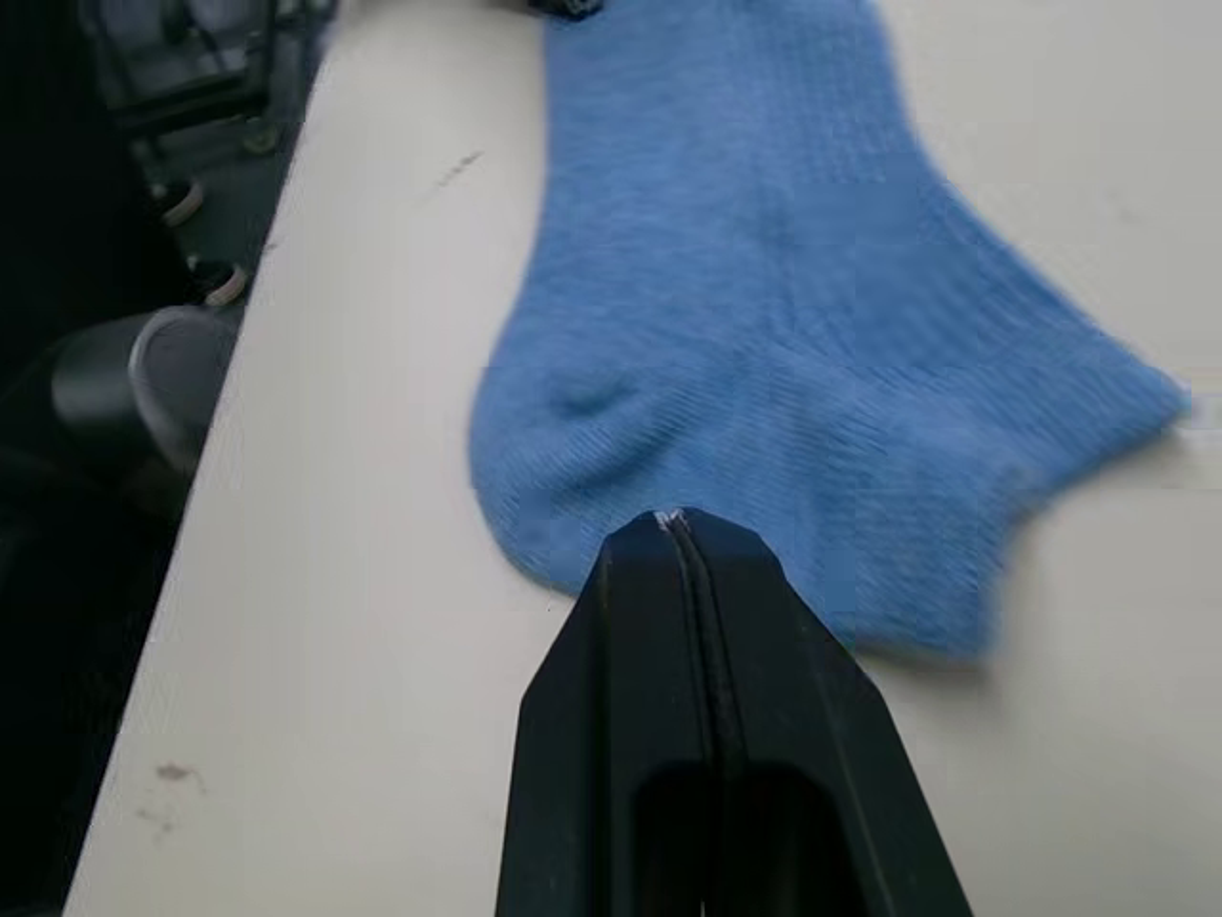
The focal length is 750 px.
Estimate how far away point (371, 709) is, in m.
0.101
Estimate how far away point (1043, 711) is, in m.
0.085
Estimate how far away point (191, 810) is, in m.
0.098
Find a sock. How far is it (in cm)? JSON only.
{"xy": [770, 333], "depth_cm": 11.8}
